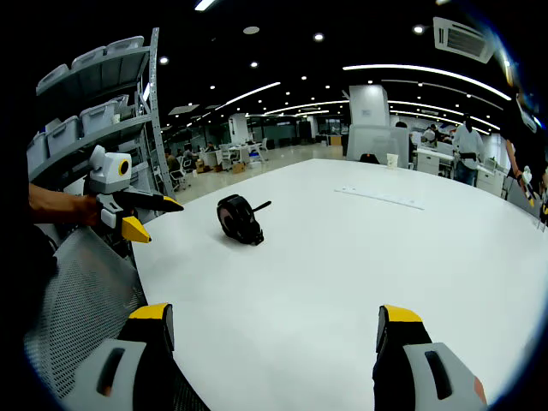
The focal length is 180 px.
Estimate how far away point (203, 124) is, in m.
5.36
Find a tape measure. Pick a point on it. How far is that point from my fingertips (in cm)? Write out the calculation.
Where the fingertips would meet: pixel (282, 301), depth ≈ 12.5 cm
Tape measure: pixel (241, 218), depth ≈ 32.7 cm
Ahead = object depth − fingertip depth = 32.7 − 12.5 = 20.2 cm
Right of the fingertips ≈ -7.0 cm
Down from the fingertips ≈ -6.2 cm
Straight-line distance = √(ahead² + right² + down²) = √(20.2² + (-7.0)² + (-6.2)²) = 22.3 cm
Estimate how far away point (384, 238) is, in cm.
30.1
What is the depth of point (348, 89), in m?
4.56
